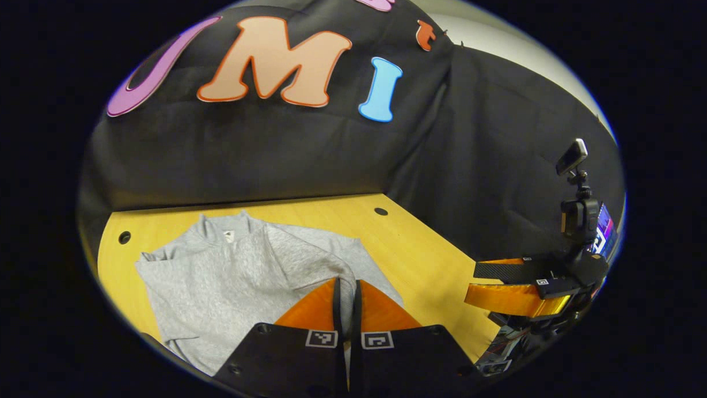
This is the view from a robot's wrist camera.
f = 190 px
Input: Estimate the distance from the camera to the spot at (290, 206). Use cm. Tell me briefly.
Output: Looks like 54.1 cm.
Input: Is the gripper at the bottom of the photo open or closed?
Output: Nearly closed
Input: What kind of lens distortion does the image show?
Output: The image has a curved fisheye look with black areas around its edges.
Input: Can you estimate how far the yellow wooden table @ (426, 253) is from the spot at (391, 198)? Use cm. Answer in a sentence.
Output: That's roughly 40.2 cm.
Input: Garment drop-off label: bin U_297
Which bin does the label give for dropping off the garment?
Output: The label gives bin U_297.
Input: What is the distance between the camera and the yellow wooden table @ (426, 253)? Use cm. Answer in a sentence.
Output: I'd say 47.2 cm.
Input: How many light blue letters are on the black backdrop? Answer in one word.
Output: One
Input: Quick one: depth of the spot at (391, 198)? Use cm. Tell me briefly.
Output: Around 83.1 cm.
